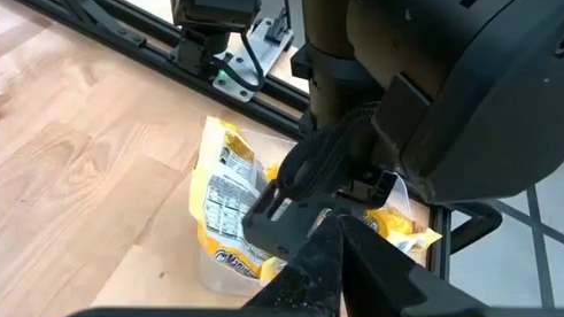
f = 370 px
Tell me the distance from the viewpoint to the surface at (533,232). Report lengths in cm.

181.7cm from the camera.

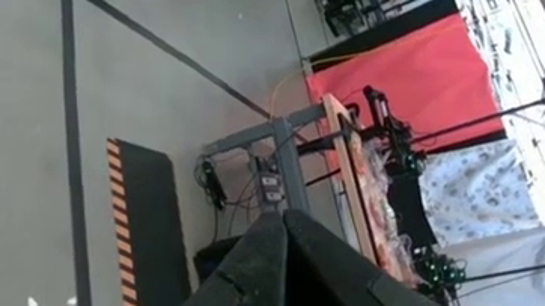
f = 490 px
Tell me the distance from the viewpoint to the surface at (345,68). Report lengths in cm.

492.0cm from the camera.

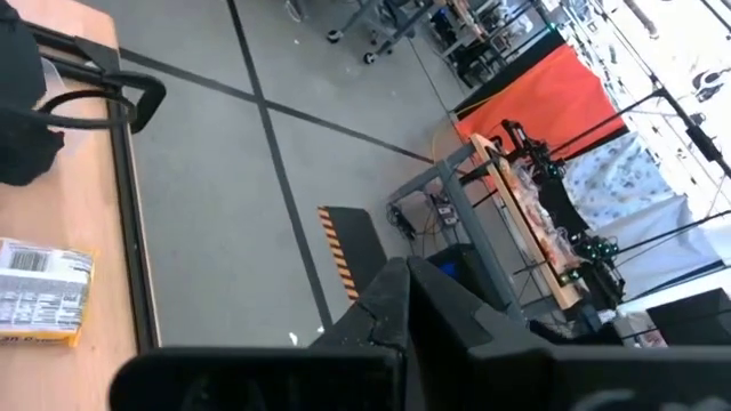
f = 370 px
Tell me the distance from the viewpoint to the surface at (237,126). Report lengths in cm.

206.7cm from the camera.

